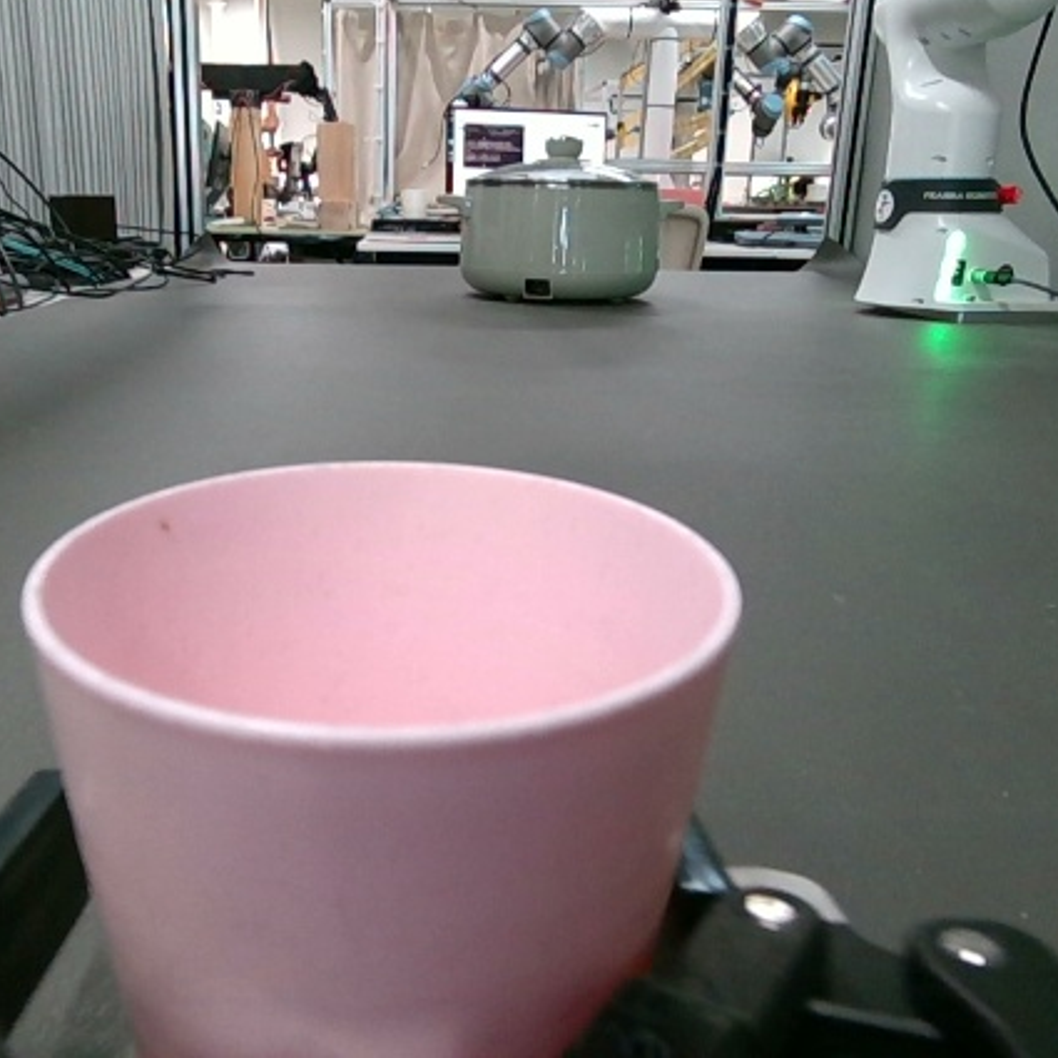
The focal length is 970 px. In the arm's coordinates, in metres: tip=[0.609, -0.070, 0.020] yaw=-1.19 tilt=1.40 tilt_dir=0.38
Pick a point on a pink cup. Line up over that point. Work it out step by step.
Pink cup: pixel (382, 710)
Going straight down, the gripper lands at: (360, 835)
Error right in the picture ≈ 0.004 m
Error up in the picture ≈ -0.006 m, after correcting for the viewing angle (in raw pixels, the point is above the landing spot)
Picture right, in the arm's axes = (cos(yaw), sin(yaw)) = (cos(-1.19), sin(-1.19)) = (0.372, -0.928)
Picture up, in the arm's axes = (-sin(yaw), cos(yaw)) = (0.928, 0.372)
Move = error right × picture right + error up × picture up = 0.004 × (0.372, -0.928) + (-0.006) × (0.928, 0.372) = (-0.004, -0.006) m
New position = tip + move = (0.609, -0.070) + (-0.004, -0.006) = (0.605, -0.076) m
Distance to move = √((-0.004)² + (-0.006)²) = 0.007 m
Lined up before moving (within 0.02 m)? 0.007 < 0.02, so yes
